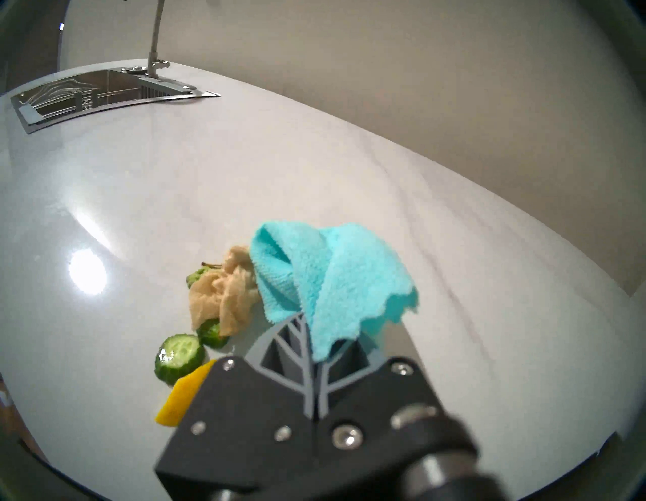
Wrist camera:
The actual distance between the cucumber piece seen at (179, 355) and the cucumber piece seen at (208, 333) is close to 20mm.
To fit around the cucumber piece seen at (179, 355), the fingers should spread 29mm.
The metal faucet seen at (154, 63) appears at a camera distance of 574mm.
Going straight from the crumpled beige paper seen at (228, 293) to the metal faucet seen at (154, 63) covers 810mm.
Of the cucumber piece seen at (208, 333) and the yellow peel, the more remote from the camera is the cucumber piece.
